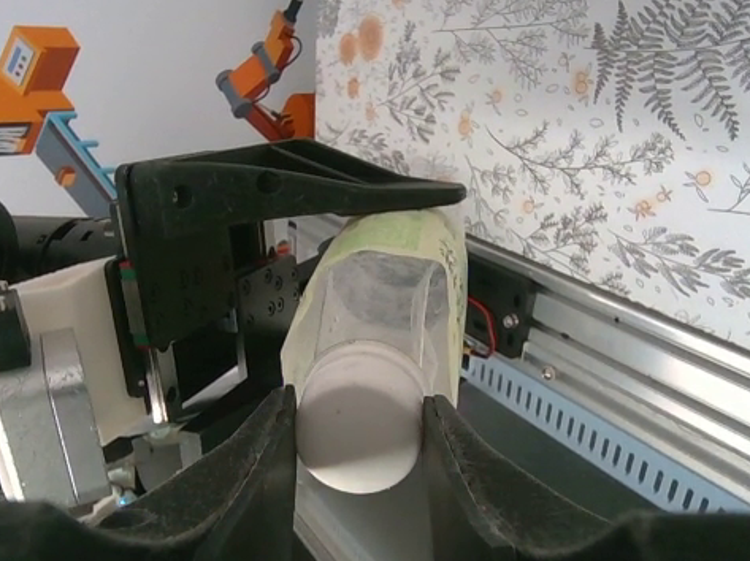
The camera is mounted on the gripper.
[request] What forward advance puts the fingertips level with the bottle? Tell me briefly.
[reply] Looking down the gripper's axis, the fingertips are behind the bottle by 2 cm.
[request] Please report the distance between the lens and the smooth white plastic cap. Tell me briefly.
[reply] Measured from the camera, the smooth white plastic cap is 14 cm away.
